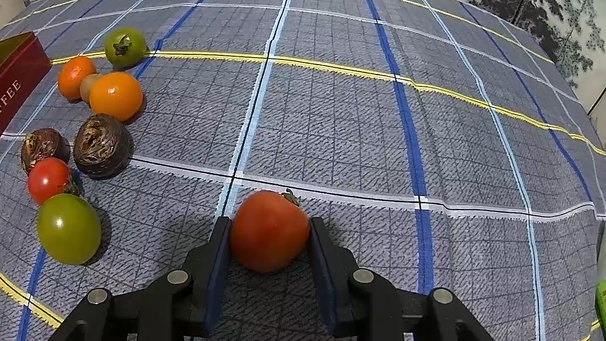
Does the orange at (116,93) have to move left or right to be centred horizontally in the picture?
right
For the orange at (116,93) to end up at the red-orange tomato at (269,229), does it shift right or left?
right
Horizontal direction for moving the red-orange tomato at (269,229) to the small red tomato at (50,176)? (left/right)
left
